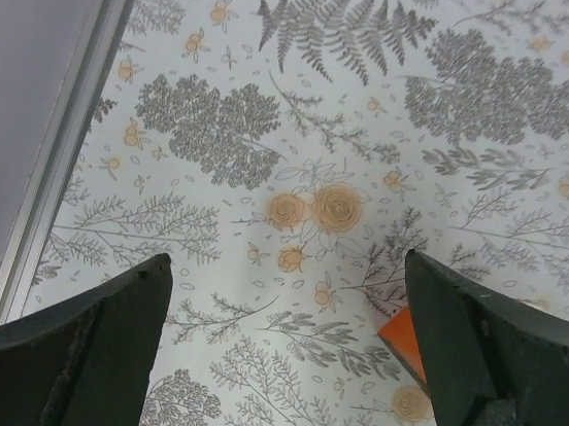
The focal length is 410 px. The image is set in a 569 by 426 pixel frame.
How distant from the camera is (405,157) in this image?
0.33 meters

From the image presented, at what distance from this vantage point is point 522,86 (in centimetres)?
34.1

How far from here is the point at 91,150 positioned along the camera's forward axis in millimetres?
334

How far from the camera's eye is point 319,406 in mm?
303

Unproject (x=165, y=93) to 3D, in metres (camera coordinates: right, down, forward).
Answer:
(-0.100, -0.101, 0.341)

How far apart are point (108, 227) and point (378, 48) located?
271mm

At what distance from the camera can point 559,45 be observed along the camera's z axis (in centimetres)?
34.6

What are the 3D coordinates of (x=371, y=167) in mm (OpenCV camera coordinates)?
(72, -38, 331)

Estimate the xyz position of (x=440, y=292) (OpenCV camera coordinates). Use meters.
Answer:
(0.045, 0.023, 0.114)

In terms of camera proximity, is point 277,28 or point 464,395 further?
point 277,28

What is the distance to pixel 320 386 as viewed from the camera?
0.30 metres

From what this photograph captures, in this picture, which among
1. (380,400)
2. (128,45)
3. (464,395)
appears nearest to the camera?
(464,395)

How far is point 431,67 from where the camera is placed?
0.34m

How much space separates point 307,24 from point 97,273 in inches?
10.71

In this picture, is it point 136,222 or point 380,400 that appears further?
point 136,222

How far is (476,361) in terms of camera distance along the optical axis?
92 millimetres

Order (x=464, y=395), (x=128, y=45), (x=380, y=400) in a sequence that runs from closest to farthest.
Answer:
(x=464, y=395), (x=380, y=400), (x=128, y=45)

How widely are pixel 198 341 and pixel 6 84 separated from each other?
0.26 meters

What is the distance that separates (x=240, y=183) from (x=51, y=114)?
17.9cm

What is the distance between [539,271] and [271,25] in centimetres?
30.3

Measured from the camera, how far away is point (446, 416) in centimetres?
11.0

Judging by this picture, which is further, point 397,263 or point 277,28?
point 277,28

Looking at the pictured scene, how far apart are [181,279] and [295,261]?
90mm
